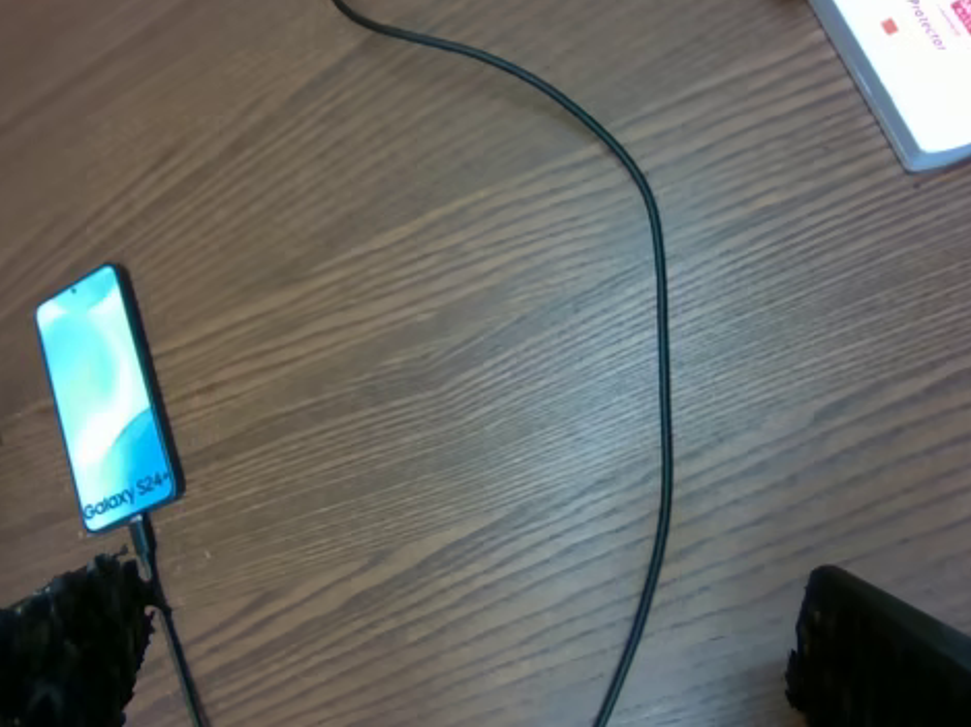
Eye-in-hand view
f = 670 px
- To bring the phone near (91, 333) over to the charger near (959, 56), does the robot need to move it down or up in the image?
- up
- When the phone near (91, 333) is moved to the charger near (959, 56), does it go right or left in the photo?
- right
- The phone near (91, 333) stays put while the charger near (959, 56) is moved to it. Is that move closer to the camera or farther from the camera?
- farther
